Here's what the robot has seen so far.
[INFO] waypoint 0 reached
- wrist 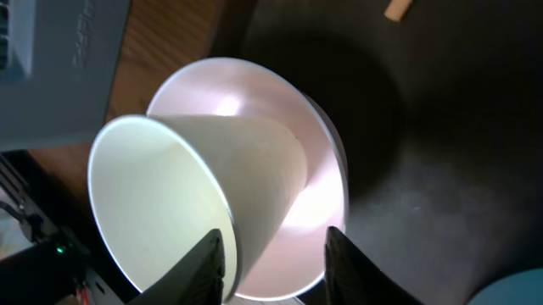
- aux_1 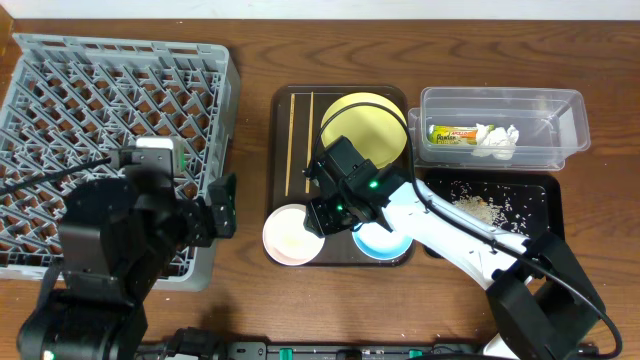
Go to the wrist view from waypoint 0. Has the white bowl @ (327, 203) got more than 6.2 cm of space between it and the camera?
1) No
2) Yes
2) Yes
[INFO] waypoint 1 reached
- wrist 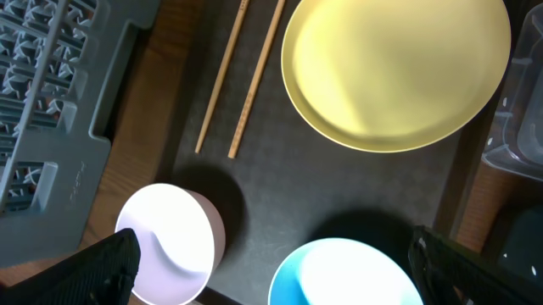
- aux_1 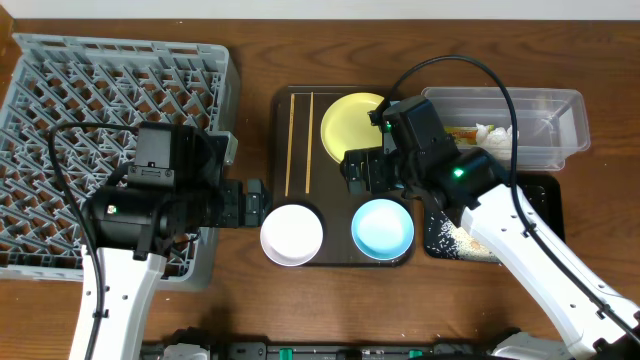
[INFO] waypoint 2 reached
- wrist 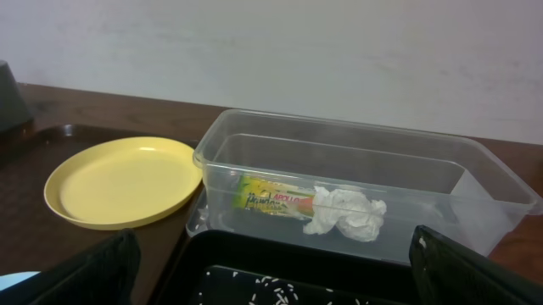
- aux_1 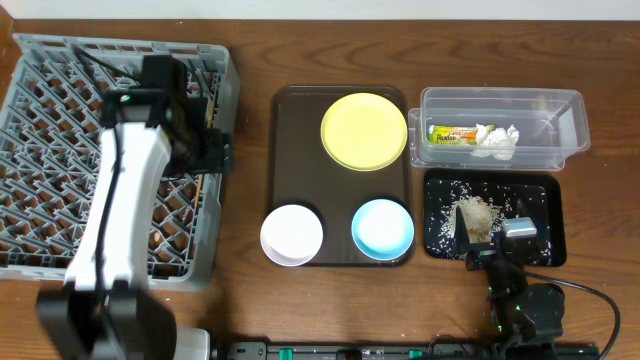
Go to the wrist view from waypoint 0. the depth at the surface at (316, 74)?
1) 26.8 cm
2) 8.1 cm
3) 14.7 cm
3) 14.7 cm
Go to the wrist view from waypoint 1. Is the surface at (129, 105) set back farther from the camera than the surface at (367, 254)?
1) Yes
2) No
1) Yes
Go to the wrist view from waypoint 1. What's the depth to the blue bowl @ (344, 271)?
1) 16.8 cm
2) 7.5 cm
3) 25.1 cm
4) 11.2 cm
3) 25.1 cm
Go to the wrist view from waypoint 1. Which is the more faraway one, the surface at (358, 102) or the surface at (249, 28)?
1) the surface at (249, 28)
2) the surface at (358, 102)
1) the surface at (249, 28)
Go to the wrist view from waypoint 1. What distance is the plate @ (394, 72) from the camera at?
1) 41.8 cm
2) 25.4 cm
2) 25.4 cm
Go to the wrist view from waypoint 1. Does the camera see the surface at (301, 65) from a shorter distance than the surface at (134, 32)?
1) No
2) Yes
2) Yes
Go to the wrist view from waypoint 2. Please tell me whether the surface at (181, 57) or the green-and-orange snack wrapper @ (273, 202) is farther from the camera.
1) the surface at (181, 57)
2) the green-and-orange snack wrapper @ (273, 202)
1) the surface at (181, 57)
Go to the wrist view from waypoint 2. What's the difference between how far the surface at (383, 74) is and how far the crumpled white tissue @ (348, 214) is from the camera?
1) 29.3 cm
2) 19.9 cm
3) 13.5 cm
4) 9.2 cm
1) 29.3 cm
